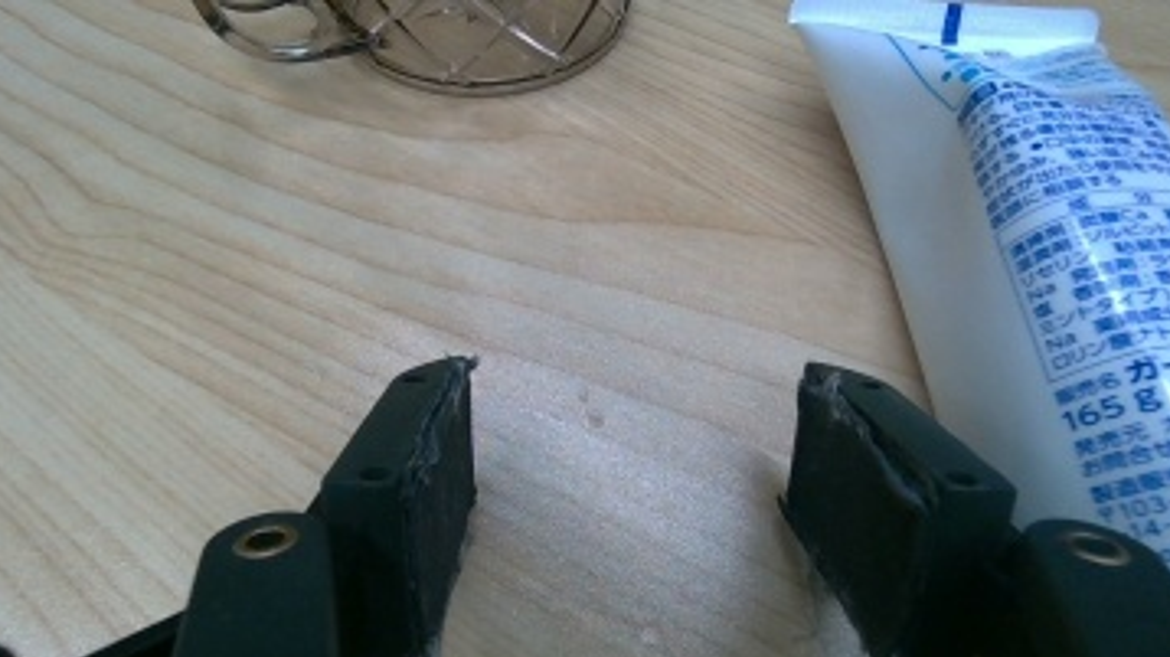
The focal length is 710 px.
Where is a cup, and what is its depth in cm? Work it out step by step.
Position in the image: (468, 47)
Opposite edges: (236, 47), (609, 47)
Apparent size = 609 − 236 = 373 px
Actual size ≈ 7.9 cm
Distance from the camera = focal length × actual size ÷ apparent size = 710 × 7.9 ÷ 373 = 15.0 cm
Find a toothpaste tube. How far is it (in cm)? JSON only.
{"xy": [1086, 295], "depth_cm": 8.6}
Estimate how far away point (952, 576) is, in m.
0.07
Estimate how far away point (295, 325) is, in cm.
12.4
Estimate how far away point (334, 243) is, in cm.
13.3
